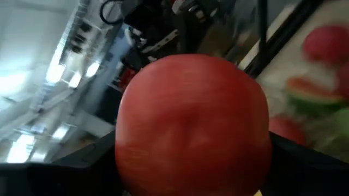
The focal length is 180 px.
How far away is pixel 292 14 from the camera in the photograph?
1.861ft

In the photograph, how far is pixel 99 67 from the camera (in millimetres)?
4377

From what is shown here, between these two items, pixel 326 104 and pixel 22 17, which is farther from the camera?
pixel 22 17

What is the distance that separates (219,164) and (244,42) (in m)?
2.45

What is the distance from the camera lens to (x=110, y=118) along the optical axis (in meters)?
4.69

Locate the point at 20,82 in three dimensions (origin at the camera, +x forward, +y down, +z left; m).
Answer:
(3.365, -0.342, 2.993)

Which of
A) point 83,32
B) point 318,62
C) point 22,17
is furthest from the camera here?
point 83,32

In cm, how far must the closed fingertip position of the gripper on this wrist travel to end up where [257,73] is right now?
55.7

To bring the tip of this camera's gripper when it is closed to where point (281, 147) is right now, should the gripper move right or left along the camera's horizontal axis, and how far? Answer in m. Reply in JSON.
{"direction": "right", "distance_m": 0.033}

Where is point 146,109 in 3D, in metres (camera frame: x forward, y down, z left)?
(0.066, 0.004, 0.011)

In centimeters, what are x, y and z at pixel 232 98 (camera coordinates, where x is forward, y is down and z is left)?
(6.3, 0.0, -2.0)

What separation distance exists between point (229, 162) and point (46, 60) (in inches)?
183.66

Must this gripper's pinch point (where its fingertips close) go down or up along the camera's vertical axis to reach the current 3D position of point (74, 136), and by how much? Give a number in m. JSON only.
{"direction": "down", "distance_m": 0.901}

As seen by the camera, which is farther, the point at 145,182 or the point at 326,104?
the point at 326,104

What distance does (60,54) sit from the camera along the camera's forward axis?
3.81m

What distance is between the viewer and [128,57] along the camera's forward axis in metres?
0.34

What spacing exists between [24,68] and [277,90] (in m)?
4.31

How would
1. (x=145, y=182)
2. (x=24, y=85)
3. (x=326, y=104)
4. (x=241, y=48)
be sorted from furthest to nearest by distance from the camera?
(x=24, y=85), (x=241, y=48), (x=326, y=104), (x=145, y=182)

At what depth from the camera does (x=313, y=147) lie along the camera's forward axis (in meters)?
0.30

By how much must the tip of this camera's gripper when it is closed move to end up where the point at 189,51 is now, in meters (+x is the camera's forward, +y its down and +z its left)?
(0.161, -0.093, -0.011)

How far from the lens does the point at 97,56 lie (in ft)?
14.21

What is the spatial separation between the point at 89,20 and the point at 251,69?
4551 millimetres

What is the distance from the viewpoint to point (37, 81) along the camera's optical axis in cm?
368.9

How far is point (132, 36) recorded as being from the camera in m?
0.33

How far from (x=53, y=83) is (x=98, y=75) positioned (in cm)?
97.2

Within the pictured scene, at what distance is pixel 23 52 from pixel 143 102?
4286 millimetres

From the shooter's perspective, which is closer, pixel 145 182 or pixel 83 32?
pixel 145 182
